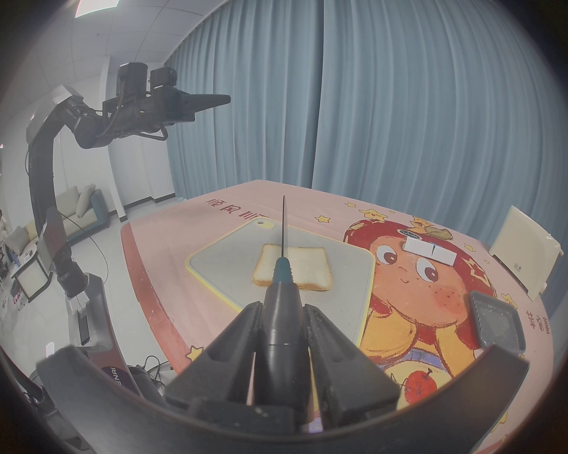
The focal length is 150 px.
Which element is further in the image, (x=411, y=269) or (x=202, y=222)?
(x=202, y=222)

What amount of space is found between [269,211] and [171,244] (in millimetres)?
235

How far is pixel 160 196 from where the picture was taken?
2601 mm

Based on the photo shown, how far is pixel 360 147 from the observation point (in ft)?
2.710

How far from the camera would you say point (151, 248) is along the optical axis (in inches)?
9.24

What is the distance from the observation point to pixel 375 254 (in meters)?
0.244

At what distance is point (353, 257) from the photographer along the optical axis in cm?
23.4

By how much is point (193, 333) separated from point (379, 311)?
20.8 cm

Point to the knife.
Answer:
(283, 237)

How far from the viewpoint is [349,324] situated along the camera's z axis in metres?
0.138

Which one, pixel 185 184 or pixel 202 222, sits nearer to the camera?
pixel 202 222

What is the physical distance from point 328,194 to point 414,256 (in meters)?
0.361

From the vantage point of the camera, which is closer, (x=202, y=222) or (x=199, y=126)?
(x=202, y=222)

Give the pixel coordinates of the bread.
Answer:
(293,266)

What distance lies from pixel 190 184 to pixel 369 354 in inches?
107.37

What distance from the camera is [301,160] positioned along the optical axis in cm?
101.9

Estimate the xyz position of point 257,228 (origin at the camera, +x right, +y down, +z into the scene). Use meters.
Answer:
(-0.052, 0.004, 0.305)

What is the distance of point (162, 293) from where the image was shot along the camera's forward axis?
15.9 cm

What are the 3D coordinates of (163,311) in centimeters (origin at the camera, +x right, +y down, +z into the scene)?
(-14.1, 10.0, 13.8)
